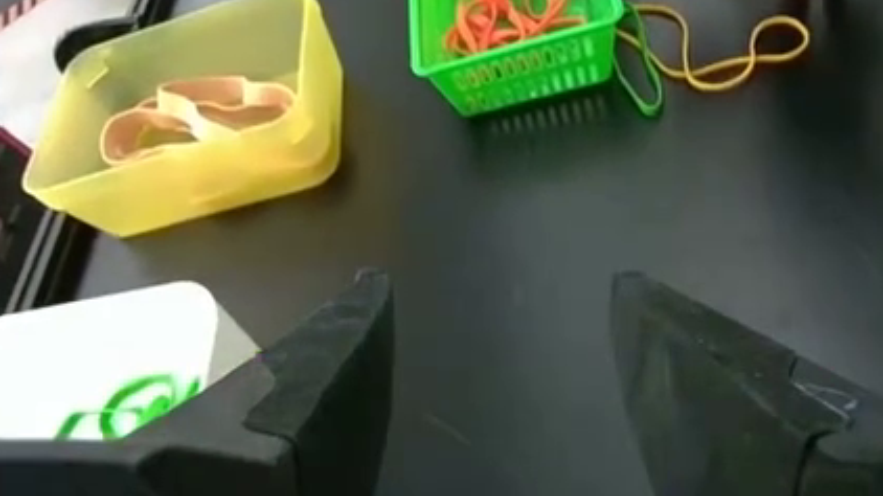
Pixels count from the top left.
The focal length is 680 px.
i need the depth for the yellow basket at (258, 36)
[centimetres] ~45.1 centimetres
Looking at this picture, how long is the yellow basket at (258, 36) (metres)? ~0.201 metres
